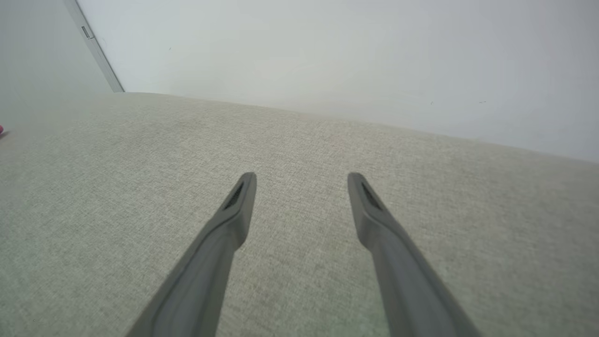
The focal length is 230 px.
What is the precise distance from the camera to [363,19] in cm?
36.3

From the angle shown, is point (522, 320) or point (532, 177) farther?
point (532, 177)

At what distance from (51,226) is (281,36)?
1.414ft

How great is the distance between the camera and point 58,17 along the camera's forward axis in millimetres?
605

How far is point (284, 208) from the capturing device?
16.6 centimetres

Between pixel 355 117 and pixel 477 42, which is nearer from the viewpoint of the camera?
pixel 477 42

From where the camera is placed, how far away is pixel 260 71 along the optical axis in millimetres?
504

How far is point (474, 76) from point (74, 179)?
522 millimetres

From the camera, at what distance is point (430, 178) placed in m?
0.184

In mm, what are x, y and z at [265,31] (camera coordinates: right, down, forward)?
(-65, -264, 447)

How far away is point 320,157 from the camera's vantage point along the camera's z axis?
21.4 cm

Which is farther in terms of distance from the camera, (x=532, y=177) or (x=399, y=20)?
(x=399, y=20)

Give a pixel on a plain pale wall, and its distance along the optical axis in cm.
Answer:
[328,56], 42.1 cm

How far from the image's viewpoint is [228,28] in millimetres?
480

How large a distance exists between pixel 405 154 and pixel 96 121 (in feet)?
1.378

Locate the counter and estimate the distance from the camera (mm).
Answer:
(140,164), 223 mm

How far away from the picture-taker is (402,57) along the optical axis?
1.209ft

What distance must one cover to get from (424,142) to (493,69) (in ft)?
0.697

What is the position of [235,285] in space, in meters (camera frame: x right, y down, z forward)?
(-0.034, 0.066, 0.124)
